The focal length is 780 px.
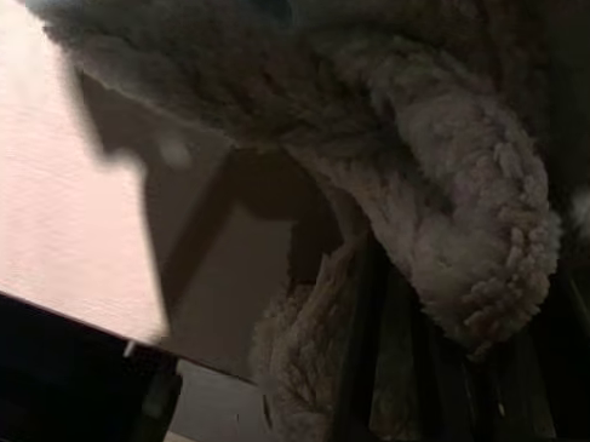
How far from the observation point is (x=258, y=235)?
6.42 inches

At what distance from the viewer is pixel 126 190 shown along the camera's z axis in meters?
0.161

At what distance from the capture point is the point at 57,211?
16.6 centimetres

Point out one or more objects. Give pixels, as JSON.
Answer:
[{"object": "cloth", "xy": [468, 12]}]

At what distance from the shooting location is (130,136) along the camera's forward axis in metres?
0.155

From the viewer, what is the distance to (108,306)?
0.578 ft

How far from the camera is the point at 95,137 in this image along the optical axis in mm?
156
